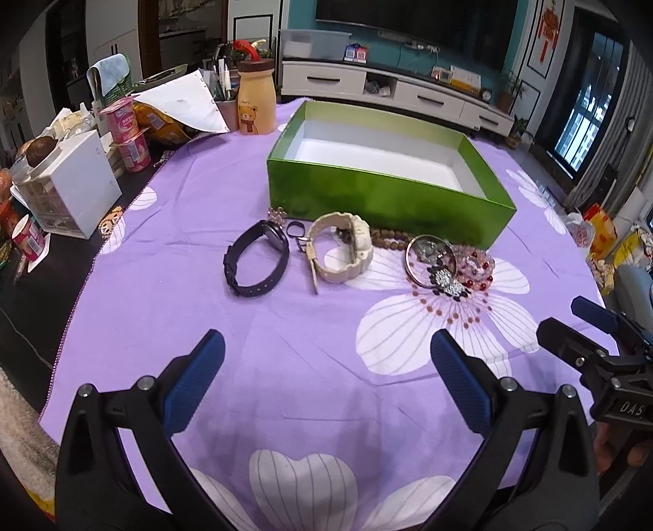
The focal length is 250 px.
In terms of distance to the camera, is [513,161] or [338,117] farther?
[513,161]

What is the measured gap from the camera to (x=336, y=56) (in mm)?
1356

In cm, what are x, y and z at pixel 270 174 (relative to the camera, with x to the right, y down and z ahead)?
(-5.4, -8.2, 23.1)

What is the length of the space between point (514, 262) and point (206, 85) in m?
0.60

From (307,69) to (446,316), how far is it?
183.3cm

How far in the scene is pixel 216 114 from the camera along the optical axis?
351 mm

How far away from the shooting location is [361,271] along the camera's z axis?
0.756 ft

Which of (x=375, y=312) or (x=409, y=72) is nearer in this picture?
(x=375, y=312)

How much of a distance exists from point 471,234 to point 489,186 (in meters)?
0.09

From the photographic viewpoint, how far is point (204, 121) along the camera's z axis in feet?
1.11

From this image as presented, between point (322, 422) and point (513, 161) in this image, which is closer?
point (322, 422)

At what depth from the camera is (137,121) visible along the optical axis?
0.926 ft

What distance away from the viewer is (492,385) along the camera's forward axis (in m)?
0.06

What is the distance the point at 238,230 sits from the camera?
25.5 cm

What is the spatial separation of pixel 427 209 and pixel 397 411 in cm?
19.3

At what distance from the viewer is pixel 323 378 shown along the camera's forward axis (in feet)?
0.58

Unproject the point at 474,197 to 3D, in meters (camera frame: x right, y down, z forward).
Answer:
(0.152, -0.063, 0.219)

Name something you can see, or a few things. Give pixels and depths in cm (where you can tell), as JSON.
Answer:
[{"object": "green box", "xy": [383, 195], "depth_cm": 23.7}, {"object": "cream watch", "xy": [343, 253], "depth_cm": 25.1}, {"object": "brown bead string", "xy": [387, 236]}, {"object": "silver bangle", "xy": [428, 261]}, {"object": "bear bottle", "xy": [256, 101], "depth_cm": 34.9}, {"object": "purple flowered cloth", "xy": [285, 326], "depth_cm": 19.8}]
